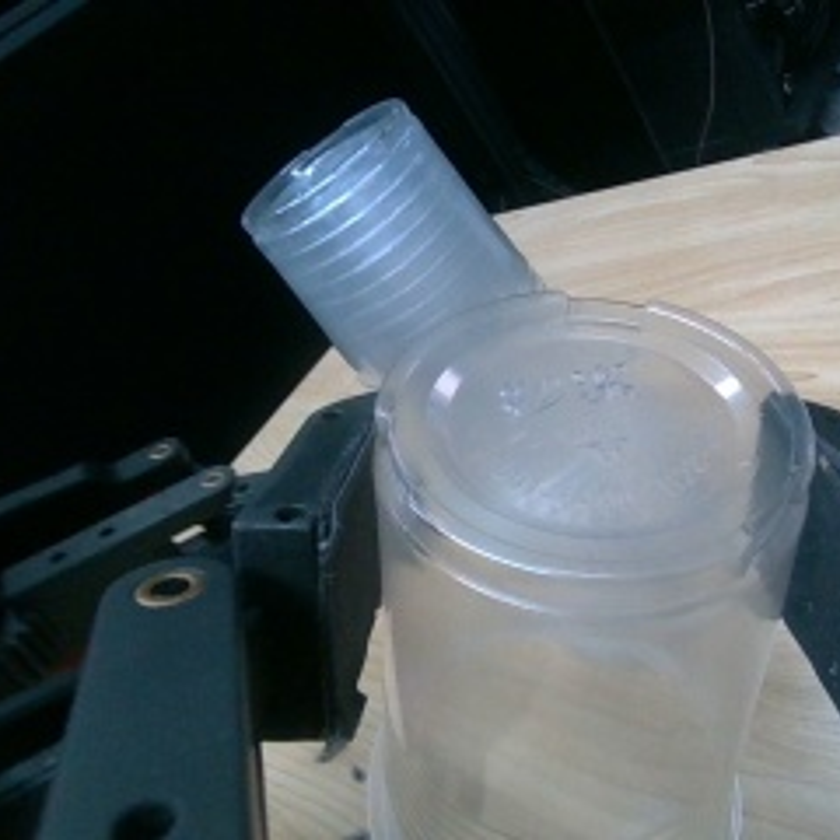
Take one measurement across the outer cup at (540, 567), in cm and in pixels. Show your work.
True size ≈ 4.5 cm
Edge pixels: (381, 566), (787, 570)
Size in the image = √((787 − 381)² + (570 − 566)²) = 406 px
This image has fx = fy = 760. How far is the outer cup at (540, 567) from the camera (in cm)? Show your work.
Distance = focal length × true size / size in the image = 760 × 4.5 / 406 = 8.4 cm
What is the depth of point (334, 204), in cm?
16.9
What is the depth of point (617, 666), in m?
0.079
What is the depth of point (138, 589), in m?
0.067
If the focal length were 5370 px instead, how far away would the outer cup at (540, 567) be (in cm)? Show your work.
Distance = focal length × true size / size in the image = 5370 × 4.5 / 406 = 59.5 cm
